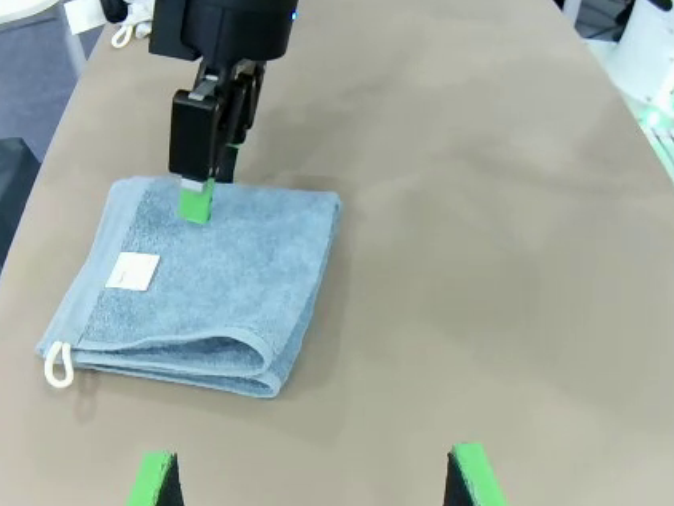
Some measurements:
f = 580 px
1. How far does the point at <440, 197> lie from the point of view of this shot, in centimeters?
It's 46.7 cm away.
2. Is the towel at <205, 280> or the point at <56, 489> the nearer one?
The point at <56, 489> is nearer.
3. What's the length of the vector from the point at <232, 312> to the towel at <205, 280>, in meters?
About 0.036 m, straight-line.
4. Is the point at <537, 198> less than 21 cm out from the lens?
no
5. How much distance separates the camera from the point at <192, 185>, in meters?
It's 0.386 m away.
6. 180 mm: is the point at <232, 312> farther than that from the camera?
yes
